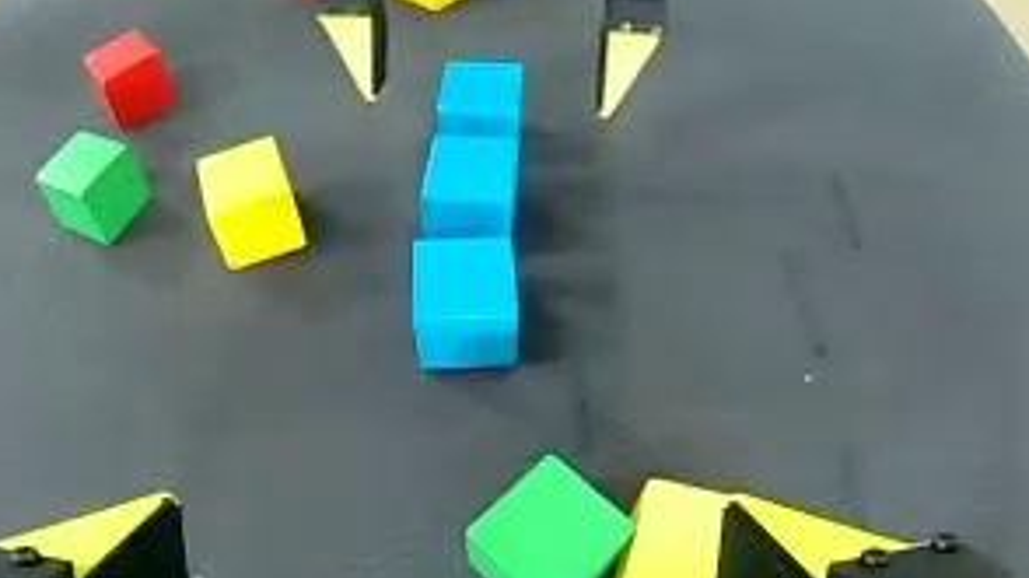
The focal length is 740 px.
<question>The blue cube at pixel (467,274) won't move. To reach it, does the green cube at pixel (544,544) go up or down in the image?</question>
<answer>up</answer>
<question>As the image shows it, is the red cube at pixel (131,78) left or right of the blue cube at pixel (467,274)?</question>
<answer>left</answer>
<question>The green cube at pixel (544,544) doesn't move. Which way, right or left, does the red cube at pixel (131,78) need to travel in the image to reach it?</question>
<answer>right</answer>
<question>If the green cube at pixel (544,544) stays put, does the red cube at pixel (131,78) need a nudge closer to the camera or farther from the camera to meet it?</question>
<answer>closer</answer>
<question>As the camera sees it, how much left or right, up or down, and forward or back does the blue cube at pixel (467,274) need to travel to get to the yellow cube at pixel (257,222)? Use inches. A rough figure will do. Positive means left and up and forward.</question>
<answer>[+3, +1, +1]</answer>
